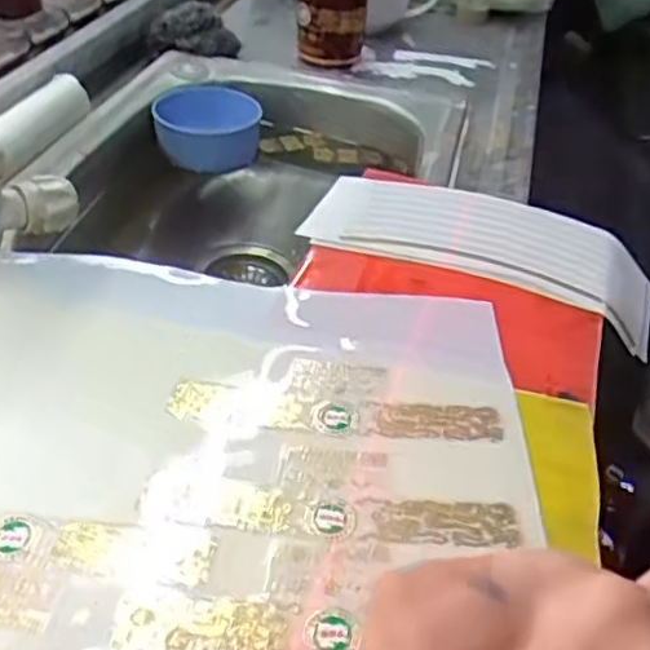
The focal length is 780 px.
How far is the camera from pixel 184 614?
358mm

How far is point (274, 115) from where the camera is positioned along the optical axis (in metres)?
0.843

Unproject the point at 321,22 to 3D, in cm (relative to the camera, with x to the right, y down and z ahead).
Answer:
(-0.4, -33.4, 84.2)

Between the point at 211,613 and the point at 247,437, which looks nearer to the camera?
the point at 211,613

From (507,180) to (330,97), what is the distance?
0.236 meters

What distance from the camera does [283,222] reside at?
88.2cm

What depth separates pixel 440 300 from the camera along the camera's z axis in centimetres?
54.5

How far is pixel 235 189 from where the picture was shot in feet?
2.822

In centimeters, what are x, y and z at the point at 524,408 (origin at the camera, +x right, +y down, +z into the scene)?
(11.8, 5.0, 46.5)

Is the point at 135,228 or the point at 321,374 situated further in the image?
the point at 135,228

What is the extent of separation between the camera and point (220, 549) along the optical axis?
0.380 m

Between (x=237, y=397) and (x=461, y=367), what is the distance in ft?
0.457

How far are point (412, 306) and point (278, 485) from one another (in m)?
0.176

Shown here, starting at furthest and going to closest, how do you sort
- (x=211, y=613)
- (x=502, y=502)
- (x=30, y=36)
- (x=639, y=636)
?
(x=30, y=36)
(x=502, y=502)
(x=211, y=613)
(x=639, y=636)

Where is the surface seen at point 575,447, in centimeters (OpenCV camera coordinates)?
(14.2, 7.0, 44.4)

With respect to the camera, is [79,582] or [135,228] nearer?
[79,582]

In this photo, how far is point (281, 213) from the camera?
0.875 meters

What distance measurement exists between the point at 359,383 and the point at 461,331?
0.087 m

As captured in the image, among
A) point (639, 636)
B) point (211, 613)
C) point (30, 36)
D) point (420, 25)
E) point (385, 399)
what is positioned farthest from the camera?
point (420, 25)

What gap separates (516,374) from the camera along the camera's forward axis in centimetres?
48.6

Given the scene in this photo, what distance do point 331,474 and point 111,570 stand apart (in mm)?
118

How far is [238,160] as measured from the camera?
838 mm

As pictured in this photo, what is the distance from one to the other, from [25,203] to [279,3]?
66.9cm
